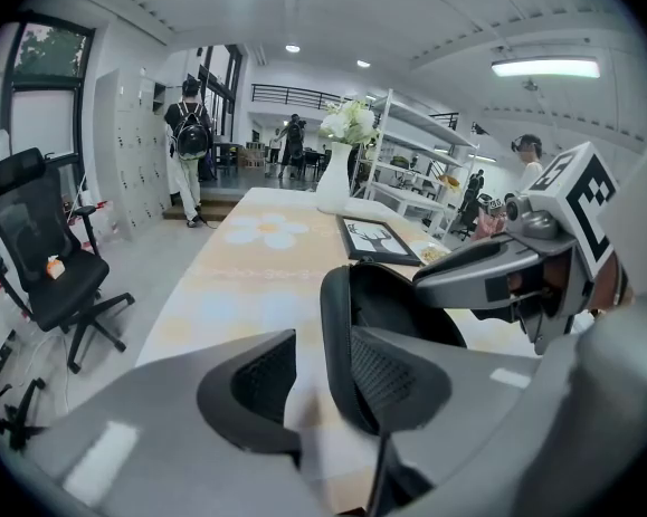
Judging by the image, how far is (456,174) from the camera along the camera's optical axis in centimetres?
240.8

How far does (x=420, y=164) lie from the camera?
263.2cm

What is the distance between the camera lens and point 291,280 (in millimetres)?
230

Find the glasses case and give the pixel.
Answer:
(338,334)

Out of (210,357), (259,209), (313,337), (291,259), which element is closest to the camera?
(210,357)

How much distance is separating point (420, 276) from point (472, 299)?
59mm

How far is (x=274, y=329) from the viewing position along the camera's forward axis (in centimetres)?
16.4

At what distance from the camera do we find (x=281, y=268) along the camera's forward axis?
0.247 meters

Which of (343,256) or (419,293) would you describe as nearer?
(419,293)

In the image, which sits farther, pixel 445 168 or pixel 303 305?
pixel 445 168

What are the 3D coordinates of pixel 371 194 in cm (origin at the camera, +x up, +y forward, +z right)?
(87.4, 217.4, 66.3)

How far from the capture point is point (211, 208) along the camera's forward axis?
2003 millimetres

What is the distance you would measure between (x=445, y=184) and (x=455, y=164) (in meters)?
0.458

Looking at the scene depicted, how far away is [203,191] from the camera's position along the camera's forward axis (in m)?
2.218

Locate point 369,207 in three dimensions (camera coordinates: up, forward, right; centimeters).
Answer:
(21.0, 65.9, 18.8)

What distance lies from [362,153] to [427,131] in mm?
1236

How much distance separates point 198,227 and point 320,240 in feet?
6.810

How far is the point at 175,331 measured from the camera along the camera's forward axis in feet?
0.436
